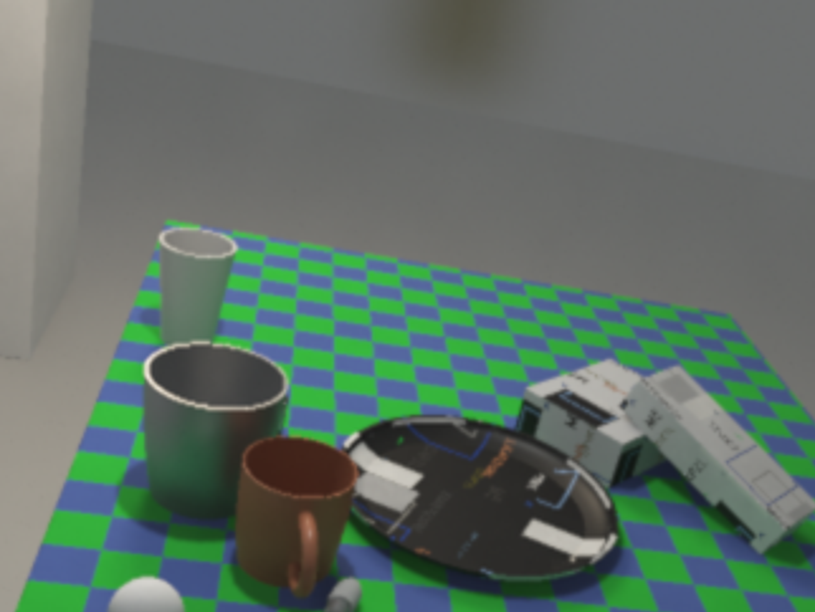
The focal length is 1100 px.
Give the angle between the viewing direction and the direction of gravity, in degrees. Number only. 68
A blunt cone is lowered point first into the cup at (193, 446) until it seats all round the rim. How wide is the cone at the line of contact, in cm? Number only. 9
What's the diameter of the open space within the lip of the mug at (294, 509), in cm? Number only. 7
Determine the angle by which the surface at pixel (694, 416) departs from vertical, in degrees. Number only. 71
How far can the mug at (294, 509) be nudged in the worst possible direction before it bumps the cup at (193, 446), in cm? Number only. 1
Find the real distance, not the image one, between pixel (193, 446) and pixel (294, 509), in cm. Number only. 9
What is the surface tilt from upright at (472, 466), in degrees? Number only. 90
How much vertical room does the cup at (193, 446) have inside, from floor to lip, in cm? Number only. 9
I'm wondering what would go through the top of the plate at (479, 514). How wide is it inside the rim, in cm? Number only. 21
